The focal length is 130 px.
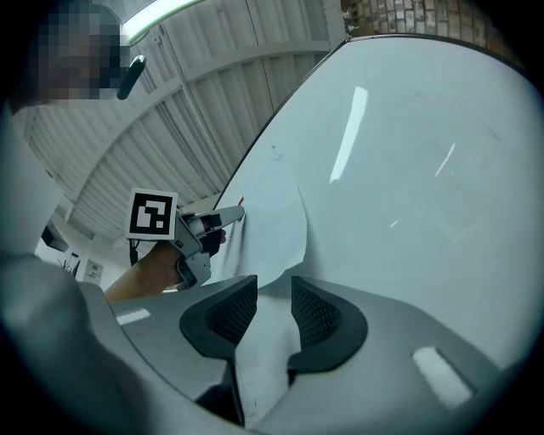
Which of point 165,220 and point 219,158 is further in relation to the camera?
point 219,158

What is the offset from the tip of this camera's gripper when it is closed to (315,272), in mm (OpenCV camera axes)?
(49, 3, 7)

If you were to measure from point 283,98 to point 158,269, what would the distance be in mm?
1589

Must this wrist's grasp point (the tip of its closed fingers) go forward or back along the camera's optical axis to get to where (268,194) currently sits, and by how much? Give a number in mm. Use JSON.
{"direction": "forward", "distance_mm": 99}

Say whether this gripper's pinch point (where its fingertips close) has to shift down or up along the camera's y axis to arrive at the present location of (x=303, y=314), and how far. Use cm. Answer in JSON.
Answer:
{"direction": "down", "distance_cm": 2.6}

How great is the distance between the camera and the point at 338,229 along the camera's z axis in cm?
10.6

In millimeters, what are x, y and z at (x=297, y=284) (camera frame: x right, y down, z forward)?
(19, 53, 88)

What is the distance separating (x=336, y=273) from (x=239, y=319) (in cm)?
8.7

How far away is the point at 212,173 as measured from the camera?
5.127 feet

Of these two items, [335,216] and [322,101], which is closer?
[335,216]

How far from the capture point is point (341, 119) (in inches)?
4.87

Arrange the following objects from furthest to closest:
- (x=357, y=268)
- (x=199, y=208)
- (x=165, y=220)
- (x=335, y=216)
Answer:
(x=199, y=208) > (x=165, y=220) > (x=335, y=216) > (x=357, y=268)

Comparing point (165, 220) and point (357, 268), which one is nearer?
point (357, 268)

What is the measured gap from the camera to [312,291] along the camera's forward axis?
0.07 m

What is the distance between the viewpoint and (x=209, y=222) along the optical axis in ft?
0.63

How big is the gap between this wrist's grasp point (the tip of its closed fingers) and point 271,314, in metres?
0.08

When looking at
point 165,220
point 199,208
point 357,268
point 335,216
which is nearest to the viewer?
point 357,268

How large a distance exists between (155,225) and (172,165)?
1.74m

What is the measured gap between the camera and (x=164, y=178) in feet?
4.64

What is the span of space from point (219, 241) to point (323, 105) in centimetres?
29.0

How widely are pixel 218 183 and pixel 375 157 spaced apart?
6.147 ft

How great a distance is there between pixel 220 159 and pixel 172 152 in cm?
59.0

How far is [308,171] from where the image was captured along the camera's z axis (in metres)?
0.15

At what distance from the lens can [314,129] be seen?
157 mm

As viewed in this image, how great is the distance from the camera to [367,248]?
0.273 ft

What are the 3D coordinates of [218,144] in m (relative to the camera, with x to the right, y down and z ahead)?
(-0.621, -0.798, 1.305)

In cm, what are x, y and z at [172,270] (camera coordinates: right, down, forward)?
(-14.8, 8.4, 15.4)
